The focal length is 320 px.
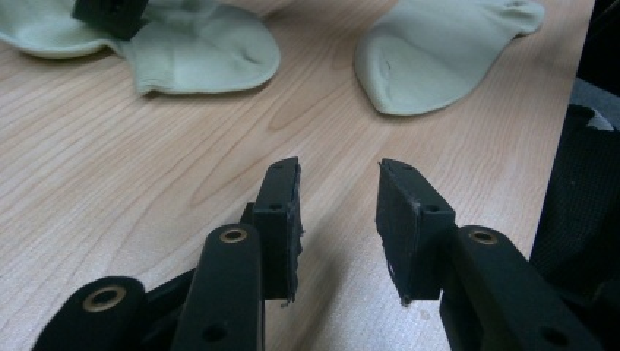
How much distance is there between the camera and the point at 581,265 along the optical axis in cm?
18.1

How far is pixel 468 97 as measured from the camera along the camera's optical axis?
0.19 metres

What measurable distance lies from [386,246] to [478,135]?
0.368ft

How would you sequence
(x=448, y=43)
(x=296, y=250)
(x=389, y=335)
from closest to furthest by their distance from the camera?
(x=296, y=250)
(x=389, y=335)
(x=448, y=43)

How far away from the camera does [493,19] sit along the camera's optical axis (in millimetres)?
231

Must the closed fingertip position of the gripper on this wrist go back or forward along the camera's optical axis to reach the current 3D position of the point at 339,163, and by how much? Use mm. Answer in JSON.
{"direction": "forward", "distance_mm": 34}

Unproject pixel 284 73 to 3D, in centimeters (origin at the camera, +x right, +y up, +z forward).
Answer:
(-1.4, 5.6, 17.3)

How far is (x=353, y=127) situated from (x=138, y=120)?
0.10 m

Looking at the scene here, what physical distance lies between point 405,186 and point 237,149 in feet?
0.28

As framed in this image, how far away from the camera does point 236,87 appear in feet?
0.52

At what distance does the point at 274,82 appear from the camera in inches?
6.64

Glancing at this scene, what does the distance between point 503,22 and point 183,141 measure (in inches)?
9.33

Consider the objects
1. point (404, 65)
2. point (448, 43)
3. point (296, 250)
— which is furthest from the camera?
point (448, 43)

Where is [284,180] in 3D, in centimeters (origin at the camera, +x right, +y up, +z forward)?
(-0.7, -0.1, 8.7)

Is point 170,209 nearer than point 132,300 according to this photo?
No

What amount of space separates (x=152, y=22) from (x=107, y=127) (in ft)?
0.22

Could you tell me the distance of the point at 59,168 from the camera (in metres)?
0.12

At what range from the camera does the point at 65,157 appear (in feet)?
0.42

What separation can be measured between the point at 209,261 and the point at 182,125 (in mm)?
100

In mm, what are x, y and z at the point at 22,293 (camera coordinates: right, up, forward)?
(-92, -38, 101)

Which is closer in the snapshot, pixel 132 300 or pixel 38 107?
pixel 132 300

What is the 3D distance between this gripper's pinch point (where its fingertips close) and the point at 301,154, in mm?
40

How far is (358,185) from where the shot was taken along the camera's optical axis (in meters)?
0.14

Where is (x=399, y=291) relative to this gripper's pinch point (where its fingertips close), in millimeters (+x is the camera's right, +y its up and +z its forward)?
(14, -23, -31)

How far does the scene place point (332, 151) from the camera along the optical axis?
15.0 centimetres

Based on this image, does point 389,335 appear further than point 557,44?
No

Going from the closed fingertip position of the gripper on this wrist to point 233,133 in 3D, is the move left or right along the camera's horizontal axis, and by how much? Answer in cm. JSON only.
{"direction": "left", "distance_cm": 4.5}
